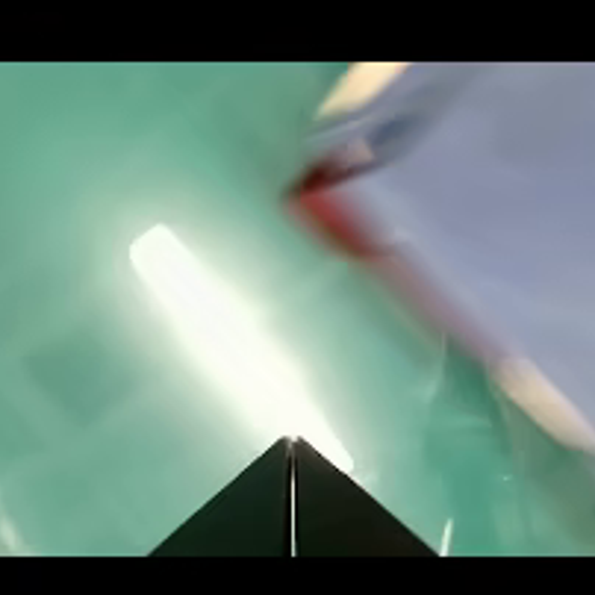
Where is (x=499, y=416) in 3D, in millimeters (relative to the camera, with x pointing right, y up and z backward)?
(113, -67, -382)

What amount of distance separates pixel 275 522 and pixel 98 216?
0.28 meters

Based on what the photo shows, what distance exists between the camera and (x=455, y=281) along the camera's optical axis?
1.155 ft

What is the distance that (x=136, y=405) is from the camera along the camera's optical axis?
400 mm

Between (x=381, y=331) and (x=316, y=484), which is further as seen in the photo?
(x=381, y=331)

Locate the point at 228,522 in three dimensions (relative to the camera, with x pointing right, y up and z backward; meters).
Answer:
(-0.012, -0.040, -0.115)

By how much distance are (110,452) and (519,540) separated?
25.3 centimetres

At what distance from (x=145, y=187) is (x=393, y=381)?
6.84 inches

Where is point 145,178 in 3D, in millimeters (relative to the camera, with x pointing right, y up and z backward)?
(-81, 64, -363)

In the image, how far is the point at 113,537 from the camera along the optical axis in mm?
421

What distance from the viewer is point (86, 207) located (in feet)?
1.22

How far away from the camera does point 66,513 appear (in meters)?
0.42

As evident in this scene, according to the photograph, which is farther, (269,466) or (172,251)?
(172,251)

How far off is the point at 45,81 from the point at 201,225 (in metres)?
0.11

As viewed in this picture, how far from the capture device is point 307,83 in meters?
0.35

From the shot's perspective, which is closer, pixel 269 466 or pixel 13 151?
pixel 269 466

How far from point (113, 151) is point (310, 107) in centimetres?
10.7

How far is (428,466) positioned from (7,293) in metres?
0.27

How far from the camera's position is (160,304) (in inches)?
15.08

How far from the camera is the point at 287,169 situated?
13.99 inches

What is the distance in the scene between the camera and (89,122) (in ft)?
1.18
